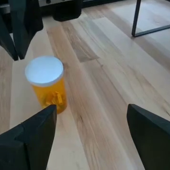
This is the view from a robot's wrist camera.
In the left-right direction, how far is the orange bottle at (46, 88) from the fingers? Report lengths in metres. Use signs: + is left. +0.048
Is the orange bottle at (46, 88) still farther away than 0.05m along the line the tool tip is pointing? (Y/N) Y
